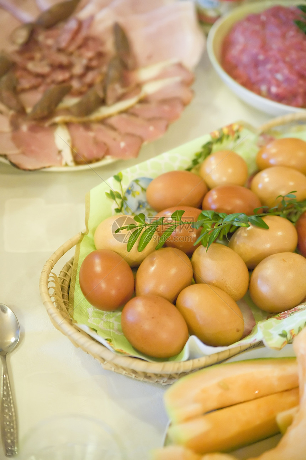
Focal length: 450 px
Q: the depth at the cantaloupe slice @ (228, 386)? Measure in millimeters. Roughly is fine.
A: 313
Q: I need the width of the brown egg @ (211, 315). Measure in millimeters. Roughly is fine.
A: 40
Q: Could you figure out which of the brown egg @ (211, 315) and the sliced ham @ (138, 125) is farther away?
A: sliced ham
